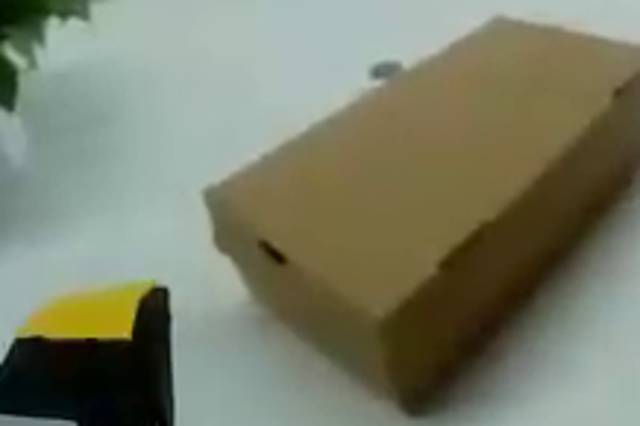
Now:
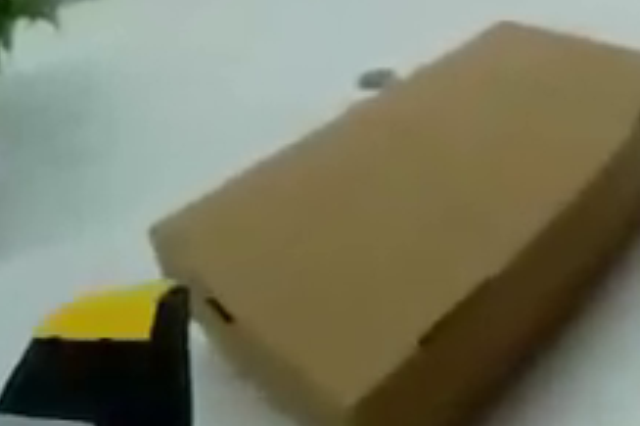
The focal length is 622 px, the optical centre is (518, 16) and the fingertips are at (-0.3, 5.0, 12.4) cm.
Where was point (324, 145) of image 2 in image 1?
[342, 126]
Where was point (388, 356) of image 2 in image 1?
[413, 276]
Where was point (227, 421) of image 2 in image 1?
[259, 356]
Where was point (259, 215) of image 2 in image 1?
[296, 180]
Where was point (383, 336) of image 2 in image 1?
[404, 265]
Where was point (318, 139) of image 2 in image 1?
[336, 122]
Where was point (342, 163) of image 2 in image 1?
[359, 139]
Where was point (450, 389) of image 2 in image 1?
[458, 315]
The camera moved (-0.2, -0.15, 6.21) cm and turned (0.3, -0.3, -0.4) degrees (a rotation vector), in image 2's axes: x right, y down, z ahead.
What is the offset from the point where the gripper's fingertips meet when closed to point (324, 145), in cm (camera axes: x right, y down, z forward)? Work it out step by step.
Same point in image 1: (342, 126)
Lens distortion: too large to triangulate
Depth by eye ≈ 32.1 cm
Right of the camera ≈ -10.5 cm
Down from the camera ≈ 7.0 cm
From the fingertips = (right, down, depth) − fingertips = (-10.5, 7.0, 32.1) − (-0.3, 5.0, 12.4) = (-10.2, 2.0, 19.7) cm
Would the fingertips close on that exact spot? no
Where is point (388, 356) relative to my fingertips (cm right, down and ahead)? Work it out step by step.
Same point in image 1: (413, 276)
Lens distortion: too large to triangulate
Depth by eye ≈ 19.4 cm
Right of the camera ≈ -4.6 cm
Down from the camera ≈ 12.1 cm
From the fingertips = (right, down, depth) − fingertips = (-4.6, 12.1, 19.4) − (-0.3, 5.0, 12.4) = (-4.3, 7.1, 7.0) cm
Would the fingertips close on that exact spot? no
